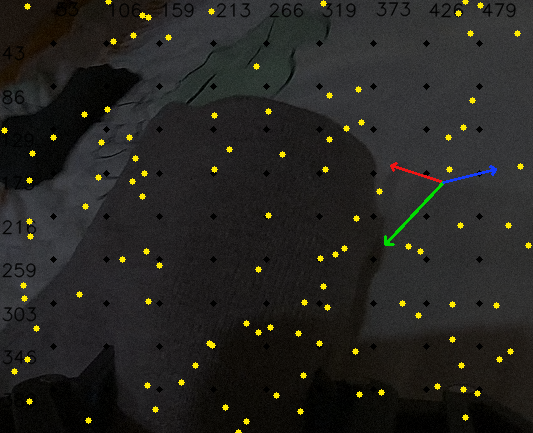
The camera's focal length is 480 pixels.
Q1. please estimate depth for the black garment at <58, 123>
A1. approx. 62.1 cm

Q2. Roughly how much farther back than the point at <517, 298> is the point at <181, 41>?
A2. approx. 50.1 cm

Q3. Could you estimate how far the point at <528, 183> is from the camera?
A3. approx. 18.9 cm

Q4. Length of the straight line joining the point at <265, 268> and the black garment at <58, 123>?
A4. approx. 60.0 cm

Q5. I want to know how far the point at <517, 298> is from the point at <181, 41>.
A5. approx. 61.1 cm

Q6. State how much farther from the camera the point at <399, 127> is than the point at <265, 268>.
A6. approx. 14.9 cm

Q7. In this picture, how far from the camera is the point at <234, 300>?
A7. approx. 11.3 cm

